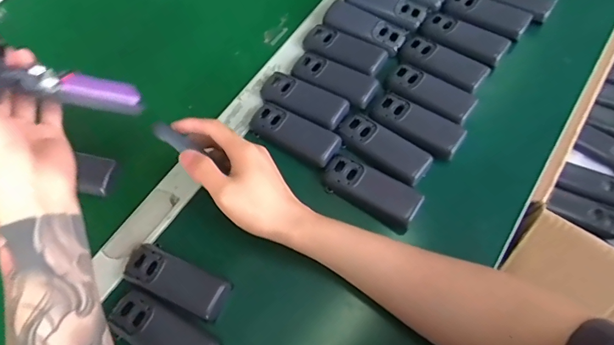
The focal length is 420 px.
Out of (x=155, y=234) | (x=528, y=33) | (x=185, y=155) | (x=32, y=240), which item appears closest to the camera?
(x=32, y=240)

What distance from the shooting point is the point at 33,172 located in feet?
1.036

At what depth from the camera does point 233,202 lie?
0.370m

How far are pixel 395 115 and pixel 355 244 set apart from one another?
17.1 centimetres

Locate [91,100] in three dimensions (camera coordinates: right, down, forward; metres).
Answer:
(-0.194, -0.065, 0.380)

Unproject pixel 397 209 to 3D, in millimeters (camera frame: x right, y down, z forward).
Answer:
(91, 37, 424)

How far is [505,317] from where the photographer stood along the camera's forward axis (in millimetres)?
326

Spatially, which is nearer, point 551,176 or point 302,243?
point 302,243

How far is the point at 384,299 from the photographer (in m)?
0.370

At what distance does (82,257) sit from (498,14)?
526 mm

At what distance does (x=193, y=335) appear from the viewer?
387 millimetres

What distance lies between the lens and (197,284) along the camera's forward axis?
403 mm

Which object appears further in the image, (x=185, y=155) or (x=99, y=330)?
(x=185, y=155)

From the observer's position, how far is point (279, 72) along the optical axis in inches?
20.54

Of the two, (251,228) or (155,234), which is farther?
(155,234)

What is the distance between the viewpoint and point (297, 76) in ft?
1.654

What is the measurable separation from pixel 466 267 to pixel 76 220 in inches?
12.57

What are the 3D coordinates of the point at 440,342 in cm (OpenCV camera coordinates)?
(11.3, 14.3, 35.5)

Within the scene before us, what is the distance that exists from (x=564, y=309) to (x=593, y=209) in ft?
0.875

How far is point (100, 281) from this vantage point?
0.415 meters

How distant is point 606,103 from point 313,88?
0.441 m

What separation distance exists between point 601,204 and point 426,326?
33.7 centimetres

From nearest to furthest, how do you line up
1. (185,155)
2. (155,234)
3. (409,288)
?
1. (409,288)
2. (185,155)
3. (155,234)
